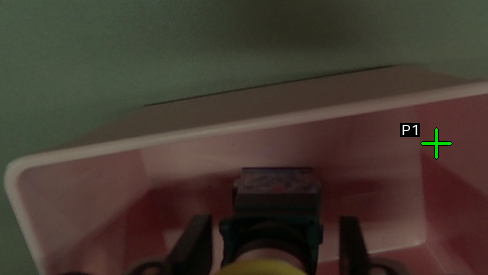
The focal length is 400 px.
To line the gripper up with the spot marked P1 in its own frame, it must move four centimetres up.
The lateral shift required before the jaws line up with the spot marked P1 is seven centimetres to the right.
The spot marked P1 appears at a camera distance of seventeen centimetres.
